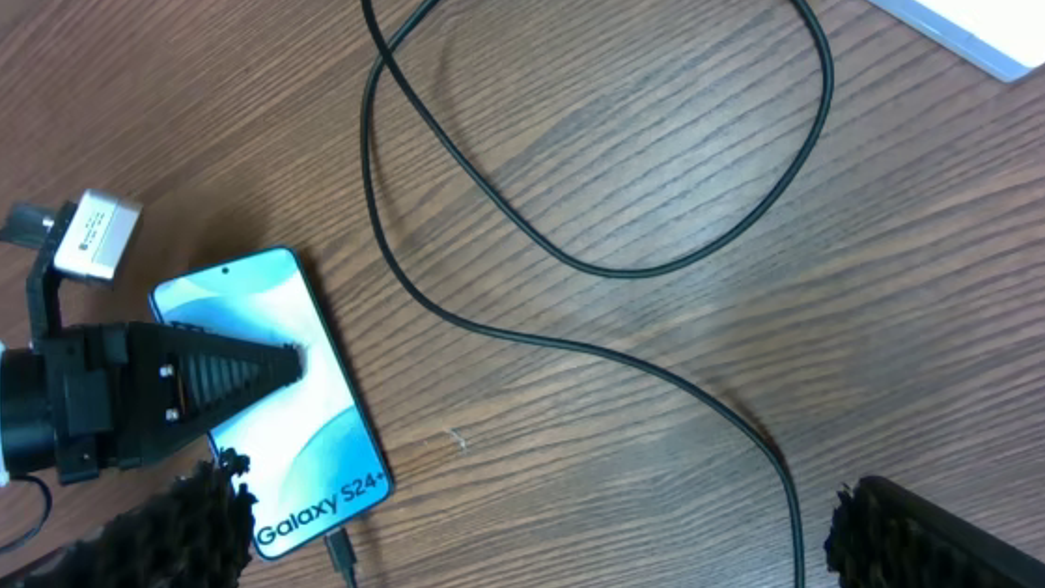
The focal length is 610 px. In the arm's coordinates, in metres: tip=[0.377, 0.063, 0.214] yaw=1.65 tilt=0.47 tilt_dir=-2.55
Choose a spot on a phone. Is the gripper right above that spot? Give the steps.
Phone: at (320, 478)
Spot straight below the gripper: (664, 343)
Offset right in the picture ≈ -0.192 m
Offset up in the picture ≈ -0.082 m
Picture right, in the arm's axes = (cos(yaw), sin(yaw)) = (cos(1.65), sin(1.65)) = (-0.079, 0.997)
Picture up, in the arm's axes = (-sin(yaw), cos(yaw)) = (-0.997, -0.079)
Move = offset right × picture right + offset up × picture up = -0.192 × (-0.079, 0.997) + (-0.082) × (-0.997, -0.079) = (0.097, -0.185) m
Target = tip + move = (0.377, 0.063) + (0.097, -0.185) = (0.474, -0.122) m
Distance to move = √(0.097² + (-0.185)²) = 0.209 m
Lined up (within 0.02 m)? 0.209 ≥ 0.02, so no
